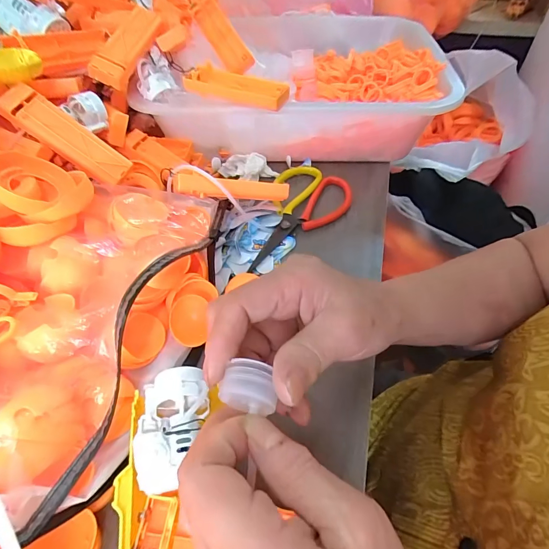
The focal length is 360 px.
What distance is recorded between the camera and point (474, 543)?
0.20 meters

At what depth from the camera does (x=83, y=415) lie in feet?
0.71

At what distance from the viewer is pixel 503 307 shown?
263mm

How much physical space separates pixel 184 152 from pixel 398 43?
366 mm

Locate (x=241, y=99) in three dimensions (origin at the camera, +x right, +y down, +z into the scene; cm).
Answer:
(-3.3, -17.4, 35.8)

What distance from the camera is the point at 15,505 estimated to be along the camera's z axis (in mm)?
186

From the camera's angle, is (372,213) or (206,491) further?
(372,213)

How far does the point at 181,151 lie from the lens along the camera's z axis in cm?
42.3

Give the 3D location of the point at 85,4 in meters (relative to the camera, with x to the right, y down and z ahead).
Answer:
(-0.201, -0.287, 0.383)

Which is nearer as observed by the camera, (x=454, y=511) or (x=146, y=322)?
(x=454, y=511)

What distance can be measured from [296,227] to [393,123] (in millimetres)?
157

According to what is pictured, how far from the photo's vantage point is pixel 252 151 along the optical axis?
1.428ft

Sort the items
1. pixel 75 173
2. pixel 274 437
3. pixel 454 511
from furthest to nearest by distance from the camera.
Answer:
pixel 75 173 > pixel 454 511 > pixel 274 437

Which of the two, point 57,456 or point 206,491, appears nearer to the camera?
point 206,491

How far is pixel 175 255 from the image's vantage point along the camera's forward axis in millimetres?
259

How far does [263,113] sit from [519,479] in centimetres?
35.5

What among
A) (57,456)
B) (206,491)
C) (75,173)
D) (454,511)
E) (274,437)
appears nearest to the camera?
(206,491)

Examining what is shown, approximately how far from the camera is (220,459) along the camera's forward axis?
13.5cm

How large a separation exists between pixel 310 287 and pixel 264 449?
76mm

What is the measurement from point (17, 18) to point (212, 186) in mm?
260

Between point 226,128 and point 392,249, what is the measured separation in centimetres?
33.1

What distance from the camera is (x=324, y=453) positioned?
24.7cm

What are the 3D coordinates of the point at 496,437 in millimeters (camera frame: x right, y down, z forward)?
(128, 94, 208)
